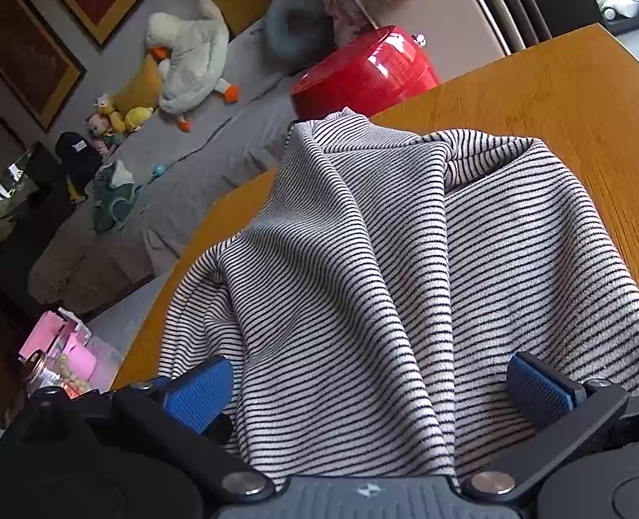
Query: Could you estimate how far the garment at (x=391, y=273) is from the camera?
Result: 187 mm
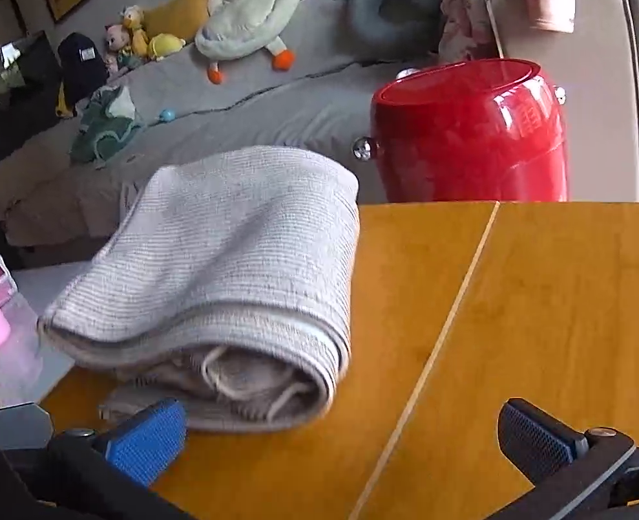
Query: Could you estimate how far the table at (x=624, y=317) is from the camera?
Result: 203 mm
